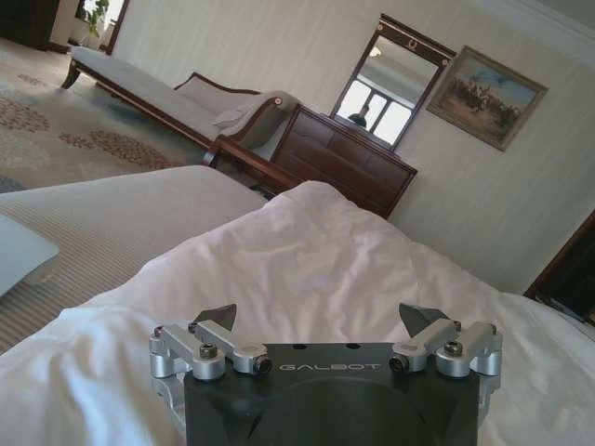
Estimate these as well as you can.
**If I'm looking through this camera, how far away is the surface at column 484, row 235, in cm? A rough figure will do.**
Roughly 343 cm.

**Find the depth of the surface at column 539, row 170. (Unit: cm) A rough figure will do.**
Roughly 322 cm.

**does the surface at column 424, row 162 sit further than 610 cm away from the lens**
No.

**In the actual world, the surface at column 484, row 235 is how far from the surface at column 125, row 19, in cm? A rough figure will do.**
Roughly 407 cm.

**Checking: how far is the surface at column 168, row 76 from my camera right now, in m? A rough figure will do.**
Roughly 3.64 m.

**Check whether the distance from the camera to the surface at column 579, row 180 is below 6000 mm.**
Yes.

